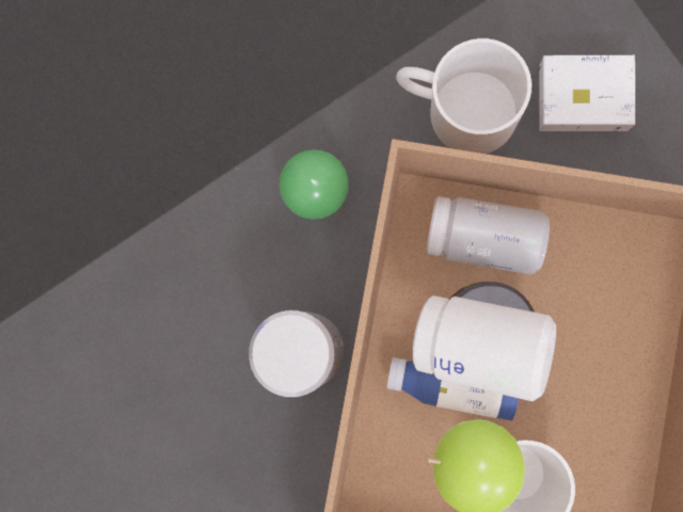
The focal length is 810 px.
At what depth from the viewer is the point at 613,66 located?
77.3cm

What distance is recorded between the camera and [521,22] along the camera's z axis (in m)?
0.814

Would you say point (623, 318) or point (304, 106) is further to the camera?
point (304, 106)

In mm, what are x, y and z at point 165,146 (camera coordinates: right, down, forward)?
(-343, -214, 1586)

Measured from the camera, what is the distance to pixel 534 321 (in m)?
0.640

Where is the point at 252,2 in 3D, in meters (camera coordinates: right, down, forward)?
(-0.175, -0.498, 1.596)

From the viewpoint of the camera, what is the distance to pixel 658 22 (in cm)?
152.3

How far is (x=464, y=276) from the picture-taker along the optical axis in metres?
0.795

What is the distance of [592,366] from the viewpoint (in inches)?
30.60

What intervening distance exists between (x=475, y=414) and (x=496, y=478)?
15.4cm

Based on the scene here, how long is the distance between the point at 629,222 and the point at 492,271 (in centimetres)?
13.9

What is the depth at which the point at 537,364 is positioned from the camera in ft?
2.051

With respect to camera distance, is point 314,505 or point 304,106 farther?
point 304,106

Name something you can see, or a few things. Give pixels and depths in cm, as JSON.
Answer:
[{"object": "can", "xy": [296, 352], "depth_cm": 69.6}, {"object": "jar", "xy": [489, 235], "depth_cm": 73.6}, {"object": "box", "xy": [587, 93], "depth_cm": 77.3}]

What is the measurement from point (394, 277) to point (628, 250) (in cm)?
22.6

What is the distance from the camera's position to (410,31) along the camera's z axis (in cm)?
156.3

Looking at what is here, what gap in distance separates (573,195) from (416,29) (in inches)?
34.96

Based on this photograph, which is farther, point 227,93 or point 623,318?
point 227,93
